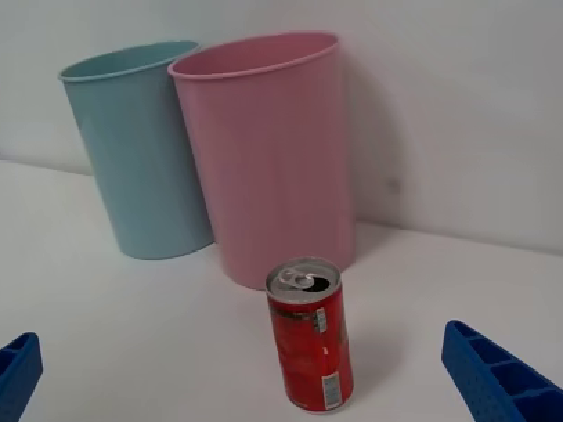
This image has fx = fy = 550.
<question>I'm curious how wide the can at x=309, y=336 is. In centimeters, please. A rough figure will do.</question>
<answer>5 centimeters.</answer>
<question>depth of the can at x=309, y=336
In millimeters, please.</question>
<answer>361 millimeters.</answer>
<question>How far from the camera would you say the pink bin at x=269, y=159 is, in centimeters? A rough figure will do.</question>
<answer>48 centimeters.</answer>
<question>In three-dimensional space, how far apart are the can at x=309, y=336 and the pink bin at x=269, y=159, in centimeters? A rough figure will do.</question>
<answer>18 centimeters.</answer>
